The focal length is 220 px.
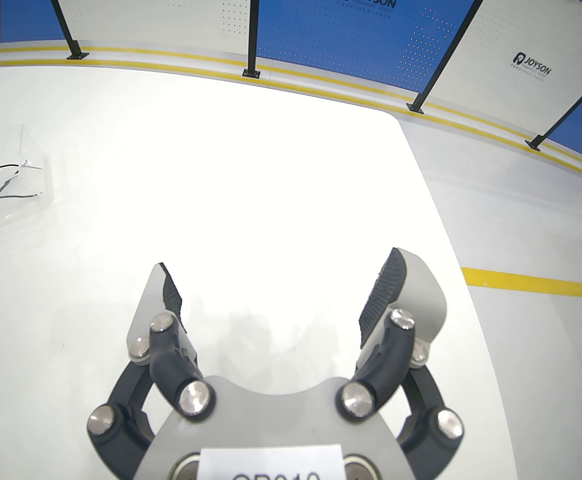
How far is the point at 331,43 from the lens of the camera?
4.390ft

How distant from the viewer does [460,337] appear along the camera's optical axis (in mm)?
196

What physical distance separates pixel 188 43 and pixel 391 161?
5.850 ft

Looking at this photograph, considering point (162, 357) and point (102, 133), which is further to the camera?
point (102, 133)

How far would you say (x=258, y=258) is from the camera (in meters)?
0.221

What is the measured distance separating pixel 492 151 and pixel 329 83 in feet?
4.767

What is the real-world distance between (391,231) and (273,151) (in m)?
0.196

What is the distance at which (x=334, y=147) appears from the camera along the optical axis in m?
0.341

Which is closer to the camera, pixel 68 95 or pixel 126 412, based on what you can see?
pixel 126 412

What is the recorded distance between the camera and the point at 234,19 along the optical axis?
1270 mm

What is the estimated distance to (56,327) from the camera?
168 mm

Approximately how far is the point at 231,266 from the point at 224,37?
180.3 cm

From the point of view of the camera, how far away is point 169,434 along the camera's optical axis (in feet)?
0.169

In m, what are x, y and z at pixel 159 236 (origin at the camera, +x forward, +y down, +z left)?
(0.223, -0.004, 0.124)

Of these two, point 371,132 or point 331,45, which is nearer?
point 371,132

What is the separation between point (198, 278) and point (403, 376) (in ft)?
0.590

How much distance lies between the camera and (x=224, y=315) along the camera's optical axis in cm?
18.8

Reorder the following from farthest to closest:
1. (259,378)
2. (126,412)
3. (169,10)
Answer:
(169,10) > (259,378) > (126,412)

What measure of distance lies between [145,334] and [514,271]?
158.4cm

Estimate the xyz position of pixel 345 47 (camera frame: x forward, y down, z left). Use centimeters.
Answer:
(135.5, -127.8, -42.1)

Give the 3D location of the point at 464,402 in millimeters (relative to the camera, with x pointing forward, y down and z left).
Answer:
(166, 130, -149)

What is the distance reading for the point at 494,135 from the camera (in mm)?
1760

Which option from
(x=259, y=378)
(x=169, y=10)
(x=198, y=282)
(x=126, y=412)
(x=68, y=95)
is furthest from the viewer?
(x=169, y=10)
